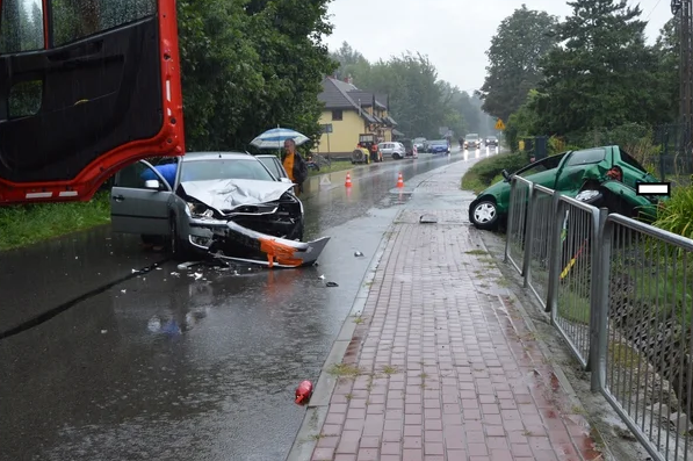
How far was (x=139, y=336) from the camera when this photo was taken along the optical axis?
312 inches

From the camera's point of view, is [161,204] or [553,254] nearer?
[553,254]

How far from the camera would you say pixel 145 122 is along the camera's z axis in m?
5.66

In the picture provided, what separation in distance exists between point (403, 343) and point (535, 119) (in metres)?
31.5

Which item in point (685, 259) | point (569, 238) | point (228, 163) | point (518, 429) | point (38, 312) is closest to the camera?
point (685, 259)

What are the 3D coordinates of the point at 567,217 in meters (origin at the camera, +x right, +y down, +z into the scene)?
(1.76, -0.10, 7.09)

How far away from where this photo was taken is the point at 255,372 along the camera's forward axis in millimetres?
6675

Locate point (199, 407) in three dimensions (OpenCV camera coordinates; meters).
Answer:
(-0.94, 1.12, 5.84)

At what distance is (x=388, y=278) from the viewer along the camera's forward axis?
1065cm

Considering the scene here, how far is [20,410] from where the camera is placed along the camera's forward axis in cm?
581

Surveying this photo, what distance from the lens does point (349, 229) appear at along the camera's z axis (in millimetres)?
16909

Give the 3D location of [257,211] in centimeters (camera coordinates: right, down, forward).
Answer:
(-120, -26, 1213)

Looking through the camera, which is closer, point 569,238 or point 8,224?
point 569,238

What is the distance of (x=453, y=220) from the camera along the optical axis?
1795 centimetres

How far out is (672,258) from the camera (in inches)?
171

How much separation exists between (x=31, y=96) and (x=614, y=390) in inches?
160

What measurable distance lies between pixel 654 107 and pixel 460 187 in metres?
10.2

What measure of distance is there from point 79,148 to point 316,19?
2782cm

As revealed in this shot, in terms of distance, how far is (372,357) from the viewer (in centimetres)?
680

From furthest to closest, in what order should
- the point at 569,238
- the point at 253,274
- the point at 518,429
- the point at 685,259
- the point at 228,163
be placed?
the point at 228,163 → the point at 253,274 → the point at 569,238 → the point at 518,429 → the point at 685,259

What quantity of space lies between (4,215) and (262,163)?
16.8ft

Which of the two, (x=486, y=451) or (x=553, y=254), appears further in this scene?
(x=553, y=254)

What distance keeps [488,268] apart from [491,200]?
16.6 feet
